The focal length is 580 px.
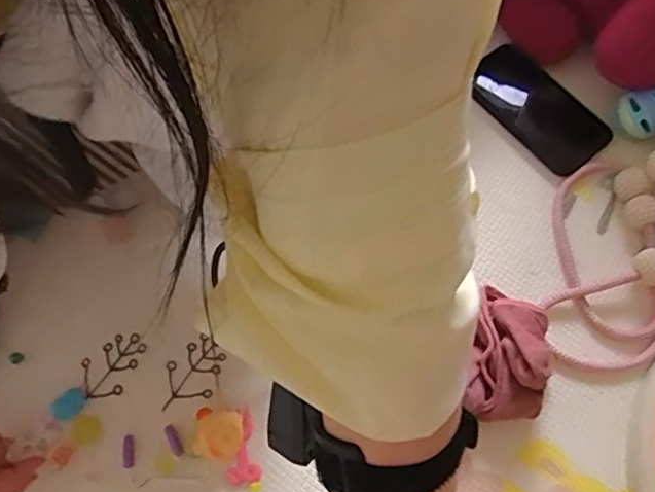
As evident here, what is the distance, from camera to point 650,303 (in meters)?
0.49

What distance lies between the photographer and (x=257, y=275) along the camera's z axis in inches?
8.48

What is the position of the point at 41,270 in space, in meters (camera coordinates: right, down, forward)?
(-0.256, 0.022, 0.531)

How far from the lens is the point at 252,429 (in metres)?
0.46

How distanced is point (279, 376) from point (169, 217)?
333mm

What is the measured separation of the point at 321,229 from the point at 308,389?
0.259 feet

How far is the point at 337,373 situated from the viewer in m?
0.22

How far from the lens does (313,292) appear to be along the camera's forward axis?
0.673 feet

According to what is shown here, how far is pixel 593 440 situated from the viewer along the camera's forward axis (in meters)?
0.45

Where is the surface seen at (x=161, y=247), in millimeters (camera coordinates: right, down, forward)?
(-147, 1, 524)

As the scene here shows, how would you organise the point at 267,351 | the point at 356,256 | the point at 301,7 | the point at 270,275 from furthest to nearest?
1. the point at 267,351
2. the point at 270,275
3. the point at 356,256
4. the point at 301,7

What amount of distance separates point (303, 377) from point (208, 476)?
0.862 feet

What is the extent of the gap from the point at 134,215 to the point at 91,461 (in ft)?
0.70

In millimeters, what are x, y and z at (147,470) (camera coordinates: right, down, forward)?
(-138, 173, 451)

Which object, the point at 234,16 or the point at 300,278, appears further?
the point at 300,278

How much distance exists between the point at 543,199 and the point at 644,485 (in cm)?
25.7

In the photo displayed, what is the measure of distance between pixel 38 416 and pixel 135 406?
2.94 inches

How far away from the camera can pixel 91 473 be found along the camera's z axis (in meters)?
0.45

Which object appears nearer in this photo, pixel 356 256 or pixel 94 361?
pixel 356 256

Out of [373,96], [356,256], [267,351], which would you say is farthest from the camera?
[267,351]

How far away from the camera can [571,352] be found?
0.48 meters

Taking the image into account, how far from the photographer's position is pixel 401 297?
20.0cm

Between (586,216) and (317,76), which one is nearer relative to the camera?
(317,76)
